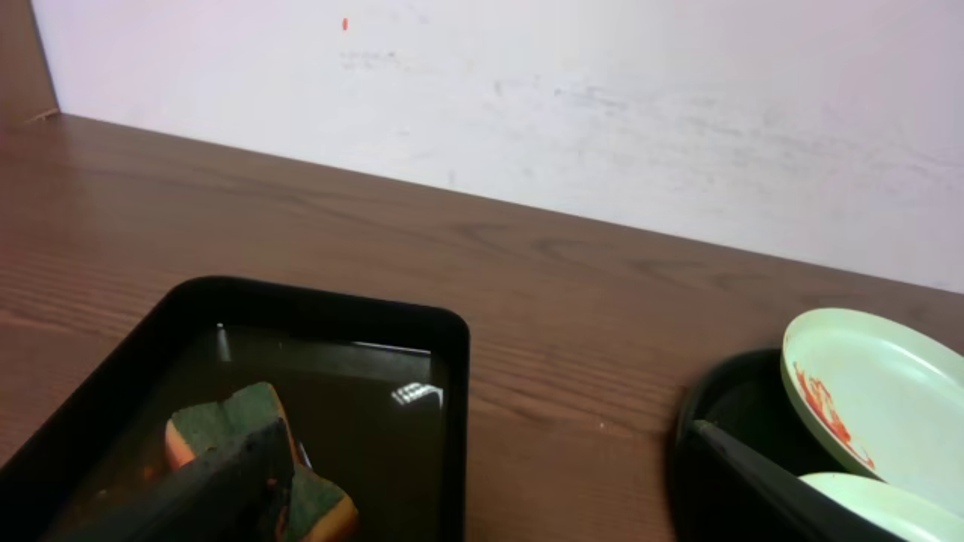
How far across, left or right, is the rectangular tray at <380, 434> from the jaws in inches?
About 2.4 inches left.
How far forward is the rectangular tray at <380, 434>, measured from the fingertips along where the gripper points in inches?
About 5.7 inches along the axis.
